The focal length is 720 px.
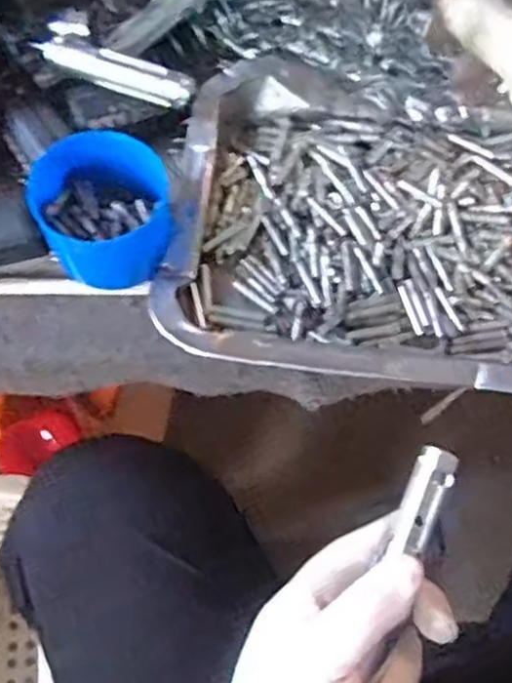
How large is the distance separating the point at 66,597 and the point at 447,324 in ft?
1.044

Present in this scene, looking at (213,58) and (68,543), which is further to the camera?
(68,543)

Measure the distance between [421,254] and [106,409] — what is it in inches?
18.25

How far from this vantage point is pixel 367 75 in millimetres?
422

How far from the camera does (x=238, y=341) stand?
35.0 cm

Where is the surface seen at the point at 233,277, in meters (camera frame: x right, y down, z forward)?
(-0.010, -0.032, 0.387)

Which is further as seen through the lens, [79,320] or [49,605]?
[49,605]

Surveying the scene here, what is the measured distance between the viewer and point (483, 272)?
382 millimetres

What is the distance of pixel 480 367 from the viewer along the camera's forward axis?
33.2cm

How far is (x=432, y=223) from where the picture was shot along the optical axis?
0.395m

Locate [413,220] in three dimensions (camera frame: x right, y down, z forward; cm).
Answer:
(8.7, -6.5, 39.5)

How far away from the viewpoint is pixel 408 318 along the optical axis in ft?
1.220

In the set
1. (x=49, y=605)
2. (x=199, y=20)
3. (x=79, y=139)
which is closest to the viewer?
(x=79, y=139)

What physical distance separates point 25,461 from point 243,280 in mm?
446

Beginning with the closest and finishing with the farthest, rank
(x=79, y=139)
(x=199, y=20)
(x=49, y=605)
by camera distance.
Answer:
(x=79, y=139) < (x=199, y=20) < (x=49, y=605)

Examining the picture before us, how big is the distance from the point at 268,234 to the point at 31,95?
15.0cm

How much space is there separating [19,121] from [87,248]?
89 mm

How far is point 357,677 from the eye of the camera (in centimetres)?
28.2

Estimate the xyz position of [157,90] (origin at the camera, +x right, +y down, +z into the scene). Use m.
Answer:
(-0.051, -0.133, 0.406)

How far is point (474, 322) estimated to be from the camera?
371mm

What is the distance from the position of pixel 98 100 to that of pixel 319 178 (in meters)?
0.128

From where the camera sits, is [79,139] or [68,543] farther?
[68,543]

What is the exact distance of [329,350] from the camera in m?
0.348
